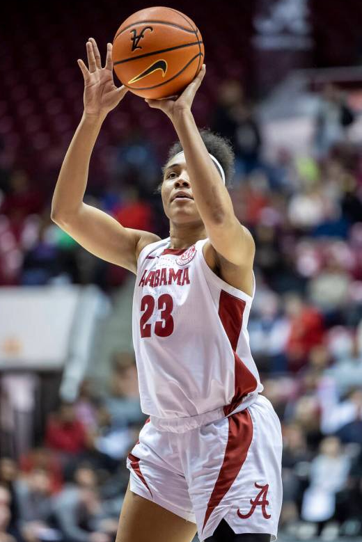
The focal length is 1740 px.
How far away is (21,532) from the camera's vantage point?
570 inches

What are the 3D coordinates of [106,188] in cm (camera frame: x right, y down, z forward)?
(-104, -116, 2448)

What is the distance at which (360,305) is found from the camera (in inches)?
720

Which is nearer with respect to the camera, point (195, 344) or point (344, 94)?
point (195, 344)

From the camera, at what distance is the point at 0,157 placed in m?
26.4

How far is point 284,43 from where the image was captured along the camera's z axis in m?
27.3

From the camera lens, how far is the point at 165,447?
6.44 meters

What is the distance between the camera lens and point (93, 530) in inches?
576

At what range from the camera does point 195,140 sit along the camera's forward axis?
233 inches

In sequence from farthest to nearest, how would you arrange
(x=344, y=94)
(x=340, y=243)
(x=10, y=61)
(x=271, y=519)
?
(x=10, y=61)
(x=344, y=94)
(x=340, y=243)
(x=271, y=519)

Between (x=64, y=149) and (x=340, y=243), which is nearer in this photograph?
(x=340, y=243)

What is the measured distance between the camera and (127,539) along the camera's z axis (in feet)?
21.2

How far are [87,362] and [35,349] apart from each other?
63cm

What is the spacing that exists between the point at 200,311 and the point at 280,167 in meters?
17.7

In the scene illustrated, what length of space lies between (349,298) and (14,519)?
17.9ft

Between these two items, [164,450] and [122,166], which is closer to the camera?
[164,450]

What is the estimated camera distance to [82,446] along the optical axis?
1725cm

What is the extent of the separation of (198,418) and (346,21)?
24.4 metres

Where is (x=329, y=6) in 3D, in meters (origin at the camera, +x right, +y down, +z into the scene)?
(2.61, -4.64, 30.59)

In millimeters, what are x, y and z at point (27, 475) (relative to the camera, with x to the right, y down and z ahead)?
(-1443, 1923, 16397)

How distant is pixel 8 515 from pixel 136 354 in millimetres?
8253

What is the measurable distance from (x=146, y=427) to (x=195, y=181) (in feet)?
4.01

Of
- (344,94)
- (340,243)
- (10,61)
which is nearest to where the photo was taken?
(340,243)
